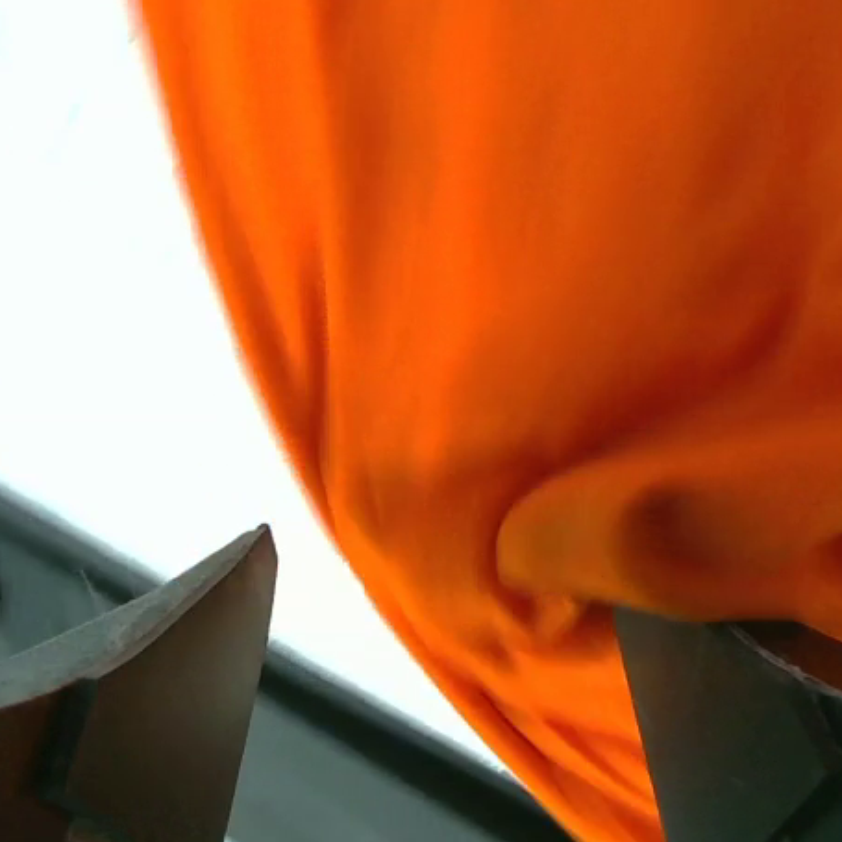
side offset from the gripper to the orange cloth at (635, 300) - Right 3.4 cm.
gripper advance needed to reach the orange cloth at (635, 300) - 1.8 cm.
